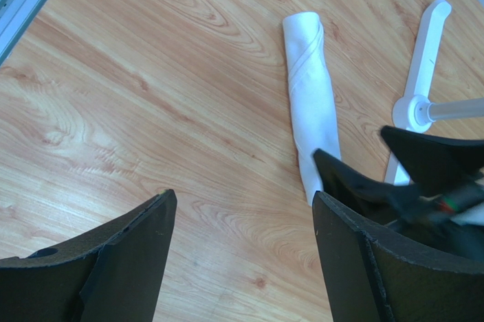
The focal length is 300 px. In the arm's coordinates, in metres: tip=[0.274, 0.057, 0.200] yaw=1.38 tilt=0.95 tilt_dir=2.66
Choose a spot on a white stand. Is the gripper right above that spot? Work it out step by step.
White stand: at (416, 112)
Spot straight below the gripper: (180, 179)
Gap right in the picture ≈ 0.332 m
Gap up in the picture ≈ 0.094 m
Picture right, in the arm's axes = (cos(yaw), sin(yaw)) = (cos(1.38), sin(1.38)) = (0.190, 0.982)
Picture up, in the arm's axes = (-sin(yaw), cos(yaw)) = (-0.982, 0.190)
Move = gap right × picture right + gap up × picture up = 0.332 × (0.190, 0.982) + 0.094 × (-0.982, 0.190) = (-0.029, 0.344) m
Goal = tip + move = (0.274, 0.057) + (-0.029, 0.344) = (0.245, 0.401) m
Length of the move = √((-0.029)² + 0.344²) = 0.345 m
Lined up (within 0.02 m)? 0.345 ≥ 0.02, so no
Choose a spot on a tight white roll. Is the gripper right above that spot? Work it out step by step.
Tight white roll: at (313, 114)
Spot straight below the gripper: (180, 179)
Gap right in the picture ≈ 0.150 m
Gap up in the picture ≈ 0.077 m
Picture right, in the arm's axes = (cos(yaw), sin(yaw)) = (cos(1.38), sin(1.38)) = (0.190, 0.982)
Picture up, in the arm's axes = (-sin(yaw), cos(yaw)) = (-0.982, 0.190)
Move = gap right × picture right + gap up × picture up = 0.150 × (0.190, 0.982) + 0.077 × (-0.982, 0.190) = (-0.047, 0.162) m
Goal = tip + move = (0.274, 0.057) + (-0.047, 0.162) = (0.227, 0.219) m
Length of the move = √((-0.047)² + 0.162²) = 0.169 m
Lined up (within 0.02 m)? 0.169 ≥ 0.02, so no
